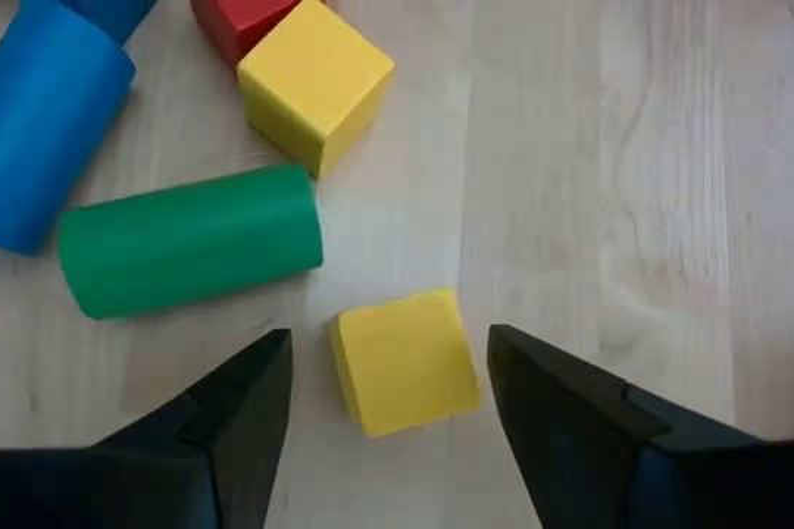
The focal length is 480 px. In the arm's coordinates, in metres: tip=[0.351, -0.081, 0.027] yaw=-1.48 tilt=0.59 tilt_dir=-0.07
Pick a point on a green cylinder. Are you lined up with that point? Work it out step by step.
Green cylinder: at (191, 240)
Going straight down, the gripper lands at: (385, 347)
Error right in the image ≈ -0.046 m
Error up in the image ≈ 0.025 m
Image right, in the arm's axes = (cos(yaw), sin(yaw)) = (cos(-1.48), sin(-1.48)) = (0.091, -0.996)
Image up, in the arm's axes = (-sin(yaw), cos(yaw)) = (0.996, 0.091)
Move = error right × image right + error up × image up = -0.046 × (0.091, -0.996) + 0.025 × (0.996, 0.091) = (0.021, 0.048) m
Target = tip + move = (0.351, -0.081) + (0.021, 0.048) = (0.372, -0.033) m
Length of the move = √(0.021² + 0.048²) = 0.052 m
Lined up (within 0.02 m)? 0.052 ≥ 0.02, so no
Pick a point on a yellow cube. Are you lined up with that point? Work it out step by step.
Yellow cube: at (405, 360)
Going straight down, the gripper lands at: (385, 347)
Error right in the image ≈ 0.005 m
Error up in the image ≈ -0.002 m
Image right, in the arm's axes = (cos(yaw), sin(yaw)) = (cos(-1.48), sin(-1.48)) = (0.091, -0.996)
Image up, in the arm's axes = (-sin(yaw), cos(yaw)) = (0.996, 0.091)
Move = error right × image right + error up × image up = 0.005 × (0.091, -0.996) + (-0.002) × (0.996, 0.091) = (-0.002, -0.005) m
Target = tip + move = (0.351, -0.081) + (-0.002, -0.005) = (0.349, -0.086) m
Length of the move = √((-0.002)² + (-0.005)²) = 0.005 m
Lined up (within 0.02 m)? 0.005 < 0.02, so yes
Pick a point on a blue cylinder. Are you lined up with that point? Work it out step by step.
Blue cylinder: at (15, 125)
Going straight down, the gripper lands at: (385, 347)
Error right in the image ≈ -0.090 m
Error up in the image ≈ 0.052 m
Image right, in the arm's axes = (cos(yaw), sin(yaw)) = (cos(-1.48), sin(-1.48)) = (0.091, -0.996)
Image up, in the arm's axes = (-sin(yaw), cos(yaw)) = (0.996, 0.091)
Move = error right × image right + error up × image up = -0.090 × (0.091, -0.996) + 0.052 × (0.996, 0.091) = (0.044, 0.094) m
Target = tip + move = (0.351, -0.081) + (0.044, 0.094) = (0.395, 0.013) m
Length of the move = √(0.044² + 0.094²) = 0.104 m
Lined up (within 0.02 m)? 0.104 ≥ 0.02, so no
